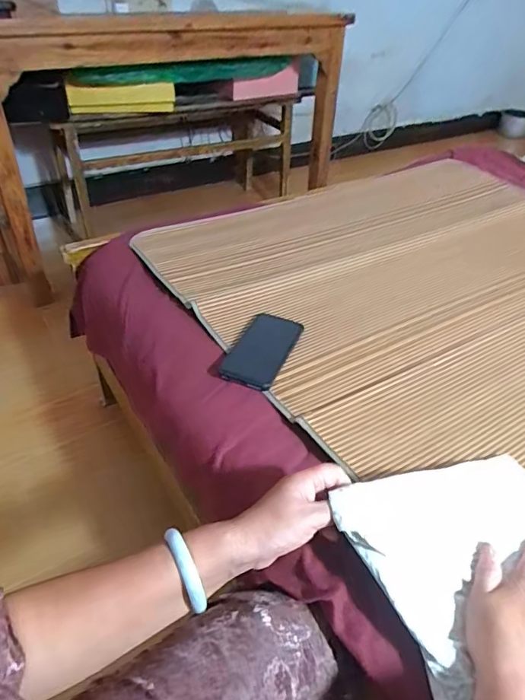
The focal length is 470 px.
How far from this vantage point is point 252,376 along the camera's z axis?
2.142 ft

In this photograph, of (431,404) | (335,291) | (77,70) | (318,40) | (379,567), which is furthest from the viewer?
(318,40)

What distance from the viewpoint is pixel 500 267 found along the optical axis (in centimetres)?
95.6

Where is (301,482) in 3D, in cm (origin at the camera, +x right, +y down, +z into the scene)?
(3.7, 12.6, 45.0)

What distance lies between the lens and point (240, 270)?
2.906 feet

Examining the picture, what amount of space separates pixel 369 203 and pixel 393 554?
35.57 inches

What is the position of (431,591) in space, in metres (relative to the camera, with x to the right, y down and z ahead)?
(0.156, 0.222, 0.436)

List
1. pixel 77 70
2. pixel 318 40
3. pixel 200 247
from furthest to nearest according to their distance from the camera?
pixel 318 40 → pixel 77 70 → pixel 200 247

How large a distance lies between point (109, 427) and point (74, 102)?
112.7 cm

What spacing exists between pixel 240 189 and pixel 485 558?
2303mm

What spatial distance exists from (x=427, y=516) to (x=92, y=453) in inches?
34.03

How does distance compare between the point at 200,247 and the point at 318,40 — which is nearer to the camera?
the point at 200,247

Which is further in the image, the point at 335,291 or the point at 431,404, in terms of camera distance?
the point at 335,291

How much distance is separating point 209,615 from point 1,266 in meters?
1.469

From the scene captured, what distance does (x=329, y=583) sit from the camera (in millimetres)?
463

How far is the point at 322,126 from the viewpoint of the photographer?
181.0cm

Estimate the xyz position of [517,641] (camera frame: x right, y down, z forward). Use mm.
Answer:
(204, 233, 379)

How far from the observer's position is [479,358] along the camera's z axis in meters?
0.729

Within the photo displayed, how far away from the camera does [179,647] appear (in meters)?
0.468

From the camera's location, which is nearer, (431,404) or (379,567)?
(379,567)

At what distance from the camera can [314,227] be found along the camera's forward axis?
1.024 meters

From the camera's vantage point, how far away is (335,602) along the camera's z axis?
44.9 centimetres

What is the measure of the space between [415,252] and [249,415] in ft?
1.933
